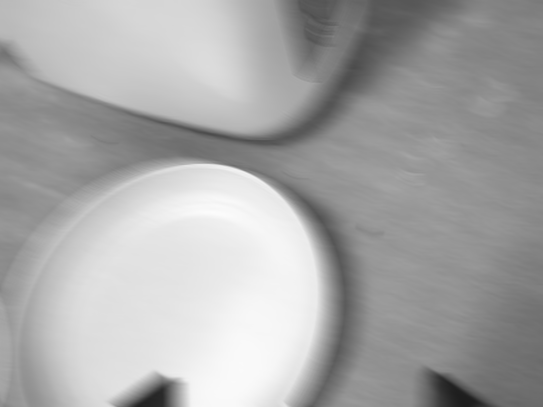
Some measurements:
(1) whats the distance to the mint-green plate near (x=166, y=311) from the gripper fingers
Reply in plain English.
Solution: The distance separating the mint-green plate near (x=166, y=311) from the fingertips is 0.232m.
